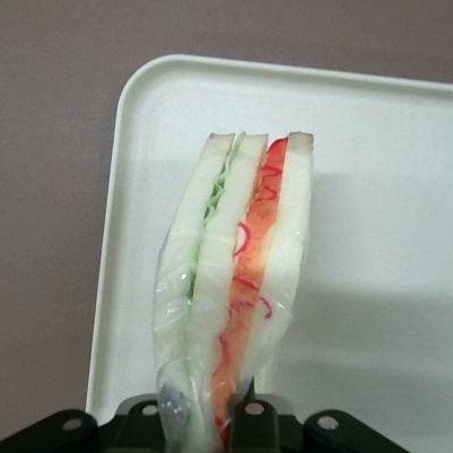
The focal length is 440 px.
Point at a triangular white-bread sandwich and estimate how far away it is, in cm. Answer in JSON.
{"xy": [231, 257], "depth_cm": 13.2}
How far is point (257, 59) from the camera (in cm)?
25.2
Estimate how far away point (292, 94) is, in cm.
25.0
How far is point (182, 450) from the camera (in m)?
0.116
